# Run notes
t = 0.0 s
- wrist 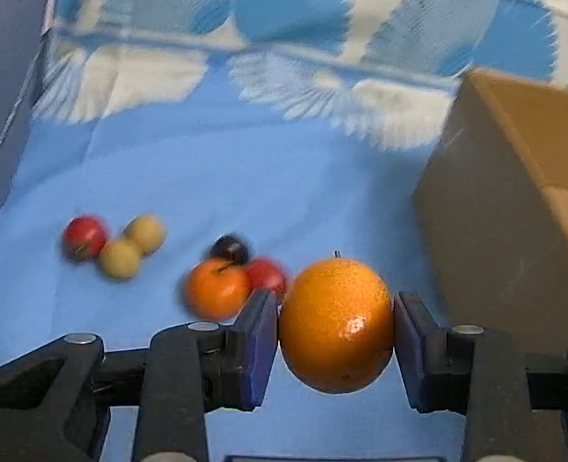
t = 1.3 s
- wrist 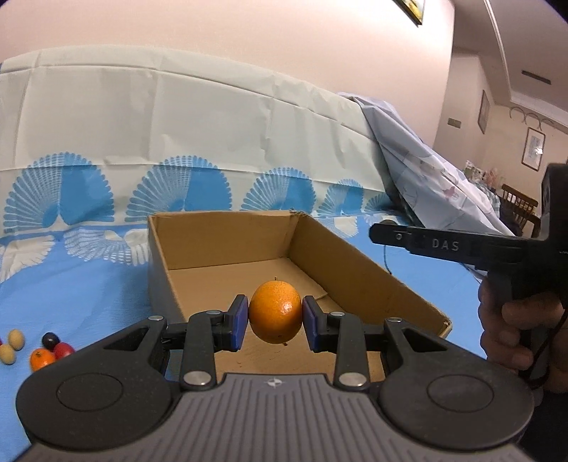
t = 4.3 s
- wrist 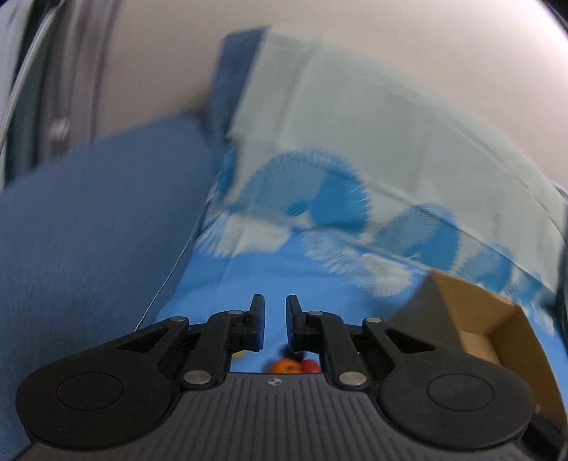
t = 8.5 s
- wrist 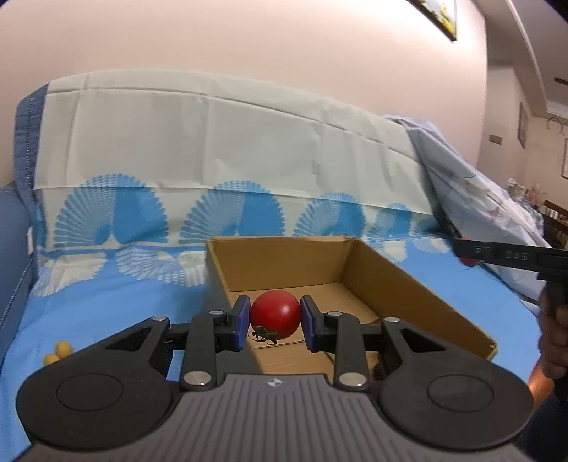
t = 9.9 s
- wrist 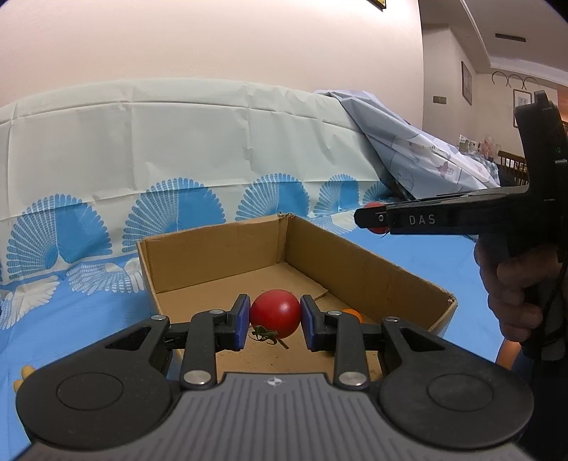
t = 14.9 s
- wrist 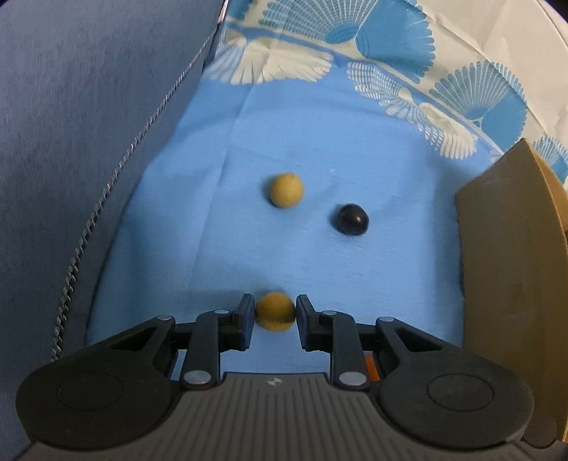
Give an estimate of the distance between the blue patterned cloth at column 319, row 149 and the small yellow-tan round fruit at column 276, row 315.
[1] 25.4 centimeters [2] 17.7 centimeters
[2] 17.7 centimeters
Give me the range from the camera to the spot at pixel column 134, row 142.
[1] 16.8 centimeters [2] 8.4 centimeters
[1] 16.8 centimeters
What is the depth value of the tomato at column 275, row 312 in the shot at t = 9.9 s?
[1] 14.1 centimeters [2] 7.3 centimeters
[1] 14.1 centimeters
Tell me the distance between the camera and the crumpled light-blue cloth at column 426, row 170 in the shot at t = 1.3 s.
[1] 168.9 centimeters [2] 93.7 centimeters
[2] 93.7 centimeters
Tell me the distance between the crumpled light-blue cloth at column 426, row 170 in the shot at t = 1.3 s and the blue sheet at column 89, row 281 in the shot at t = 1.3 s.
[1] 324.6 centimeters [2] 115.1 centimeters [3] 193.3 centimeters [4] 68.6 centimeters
[2] 115.1 centimeters
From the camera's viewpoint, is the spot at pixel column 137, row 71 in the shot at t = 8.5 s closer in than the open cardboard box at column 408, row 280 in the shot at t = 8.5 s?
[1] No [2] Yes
[1] No
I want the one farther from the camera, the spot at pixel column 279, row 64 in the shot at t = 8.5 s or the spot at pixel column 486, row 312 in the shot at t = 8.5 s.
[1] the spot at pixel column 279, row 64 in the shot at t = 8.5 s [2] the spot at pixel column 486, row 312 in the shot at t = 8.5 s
[1] the spot at pixel column 279, row 64 in the shot at t = 8.5 s
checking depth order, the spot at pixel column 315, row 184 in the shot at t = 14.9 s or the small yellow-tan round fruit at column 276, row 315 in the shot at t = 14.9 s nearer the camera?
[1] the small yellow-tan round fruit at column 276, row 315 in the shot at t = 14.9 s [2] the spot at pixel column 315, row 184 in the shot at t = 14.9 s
[1] the small yellow-tan round fruit at column 276, row 315 in the shot at t = 14.9 s
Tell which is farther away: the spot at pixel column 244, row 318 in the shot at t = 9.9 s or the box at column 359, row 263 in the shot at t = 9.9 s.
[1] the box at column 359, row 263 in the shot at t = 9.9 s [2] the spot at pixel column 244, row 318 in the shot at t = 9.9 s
[1] the box at column 359, row 263 in the shot at t = 9.9 s
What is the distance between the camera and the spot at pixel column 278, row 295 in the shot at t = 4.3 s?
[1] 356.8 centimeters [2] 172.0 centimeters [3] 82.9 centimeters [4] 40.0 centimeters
[4] 40.0 centimeters
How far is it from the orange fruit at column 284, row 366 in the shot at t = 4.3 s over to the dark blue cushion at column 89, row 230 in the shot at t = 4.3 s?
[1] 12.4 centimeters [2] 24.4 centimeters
[2] 24.4 centimeters
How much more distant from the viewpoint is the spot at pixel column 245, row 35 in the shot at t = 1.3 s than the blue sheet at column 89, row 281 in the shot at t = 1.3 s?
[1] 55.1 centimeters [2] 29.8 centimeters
[2] 29.8 centimeters
